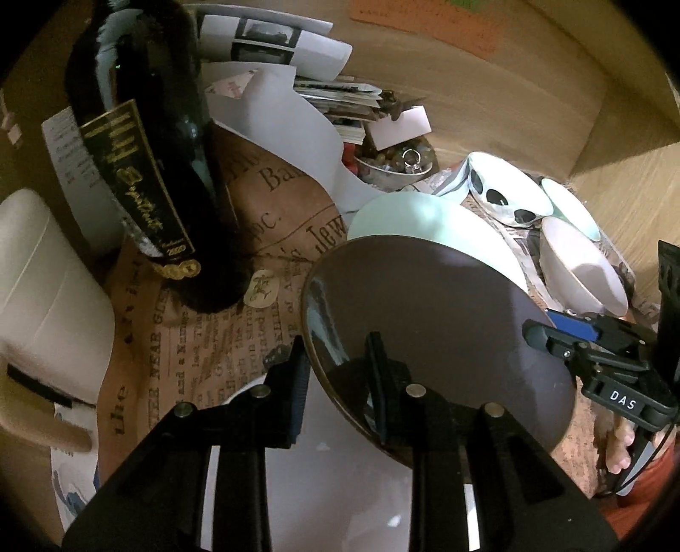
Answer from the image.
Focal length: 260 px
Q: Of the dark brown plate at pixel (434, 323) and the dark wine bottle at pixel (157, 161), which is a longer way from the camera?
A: the dark brown plate
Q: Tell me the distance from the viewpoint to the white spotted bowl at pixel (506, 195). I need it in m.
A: about 0.255 m
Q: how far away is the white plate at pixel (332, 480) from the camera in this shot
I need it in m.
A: about 0.120 m
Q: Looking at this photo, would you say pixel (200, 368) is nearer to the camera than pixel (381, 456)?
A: no
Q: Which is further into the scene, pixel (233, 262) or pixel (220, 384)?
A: pixel (233, 262)
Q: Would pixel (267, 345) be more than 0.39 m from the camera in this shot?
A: no
